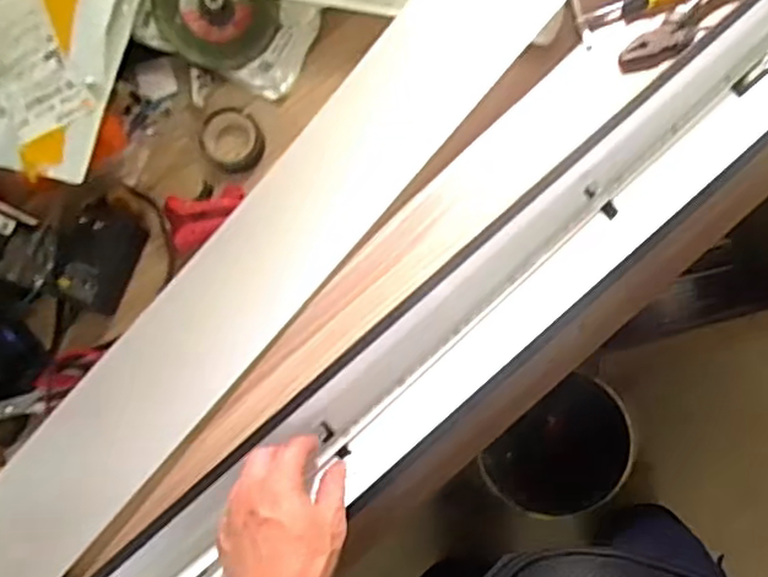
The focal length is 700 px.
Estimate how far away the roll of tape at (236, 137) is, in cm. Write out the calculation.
Edge pixels: (232, 106), (232, 176)
Actual size ≈ 6.3 cm
Size in the image = 176 - 106 = 70 px
Distance = focal length · actual size / size in the image = 700 · 6.3 / 70 = 63.0 cm
